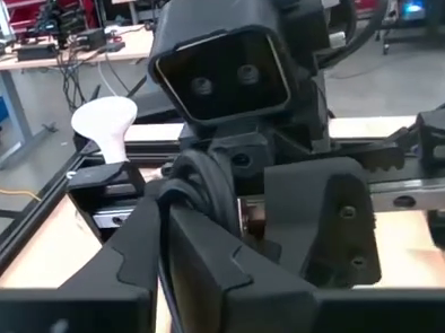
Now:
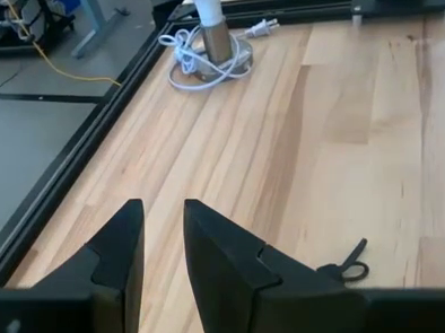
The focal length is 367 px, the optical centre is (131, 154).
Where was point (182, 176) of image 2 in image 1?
out of view
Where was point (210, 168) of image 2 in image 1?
hidden
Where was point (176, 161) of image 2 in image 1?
hidden
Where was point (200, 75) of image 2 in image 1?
hidden
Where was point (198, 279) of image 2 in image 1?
on the gripper
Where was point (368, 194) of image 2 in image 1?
out of view
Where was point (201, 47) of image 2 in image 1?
hidden
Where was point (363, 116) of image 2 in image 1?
hidden
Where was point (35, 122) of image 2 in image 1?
out of view
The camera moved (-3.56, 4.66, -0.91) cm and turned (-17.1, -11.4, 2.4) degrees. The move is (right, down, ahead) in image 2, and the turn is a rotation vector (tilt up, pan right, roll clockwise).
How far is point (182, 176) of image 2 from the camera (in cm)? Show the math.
In image 1: out of view, so can't triangulate
Estimated depth ≈ 45.4 cm
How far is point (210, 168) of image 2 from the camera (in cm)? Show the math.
In image 1: hidden, so can't triangulate
Estimated depth ≈ 44.7 cm
